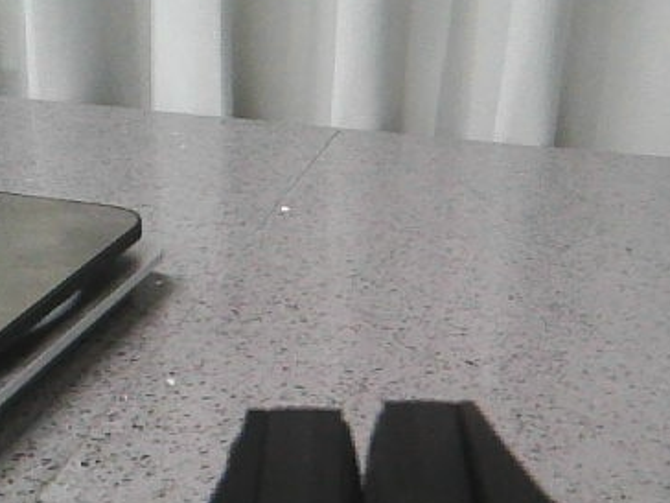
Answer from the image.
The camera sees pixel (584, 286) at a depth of 44.3 centimetres.
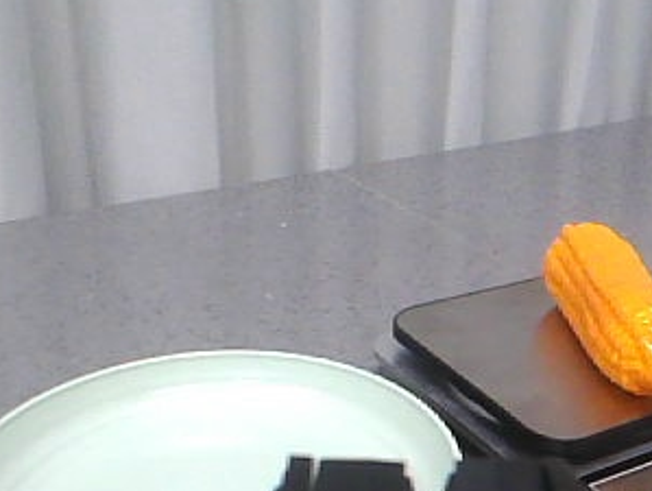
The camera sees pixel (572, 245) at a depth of 51.8 centimetres.
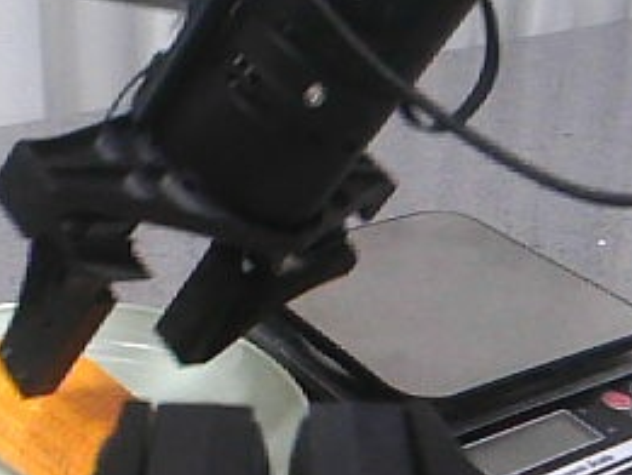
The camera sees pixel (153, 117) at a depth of 35.0 centimetres.
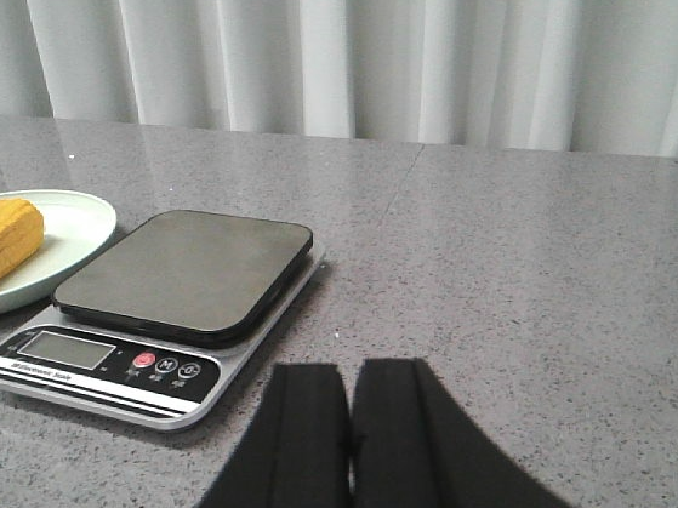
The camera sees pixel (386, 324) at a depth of 40.1 centimetres.
